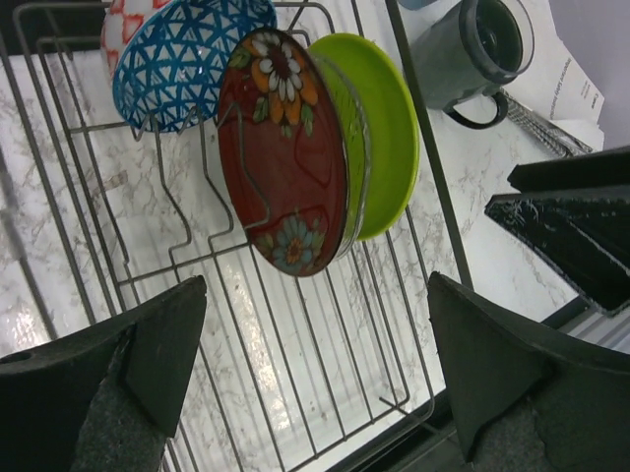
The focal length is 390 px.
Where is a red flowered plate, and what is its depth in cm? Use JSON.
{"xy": [287, 182], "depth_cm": 26.3}
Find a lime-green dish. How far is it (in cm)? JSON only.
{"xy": [379, 84], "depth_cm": 24.3}
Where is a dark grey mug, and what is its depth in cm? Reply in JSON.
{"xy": [477, 48], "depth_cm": 33.8}
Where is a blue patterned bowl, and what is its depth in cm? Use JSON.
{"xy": [169, 69], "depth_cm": 27.4}
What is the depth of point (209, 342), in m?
0.312
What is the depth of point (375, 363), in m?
0.383
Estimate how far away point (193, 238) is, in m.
0.311
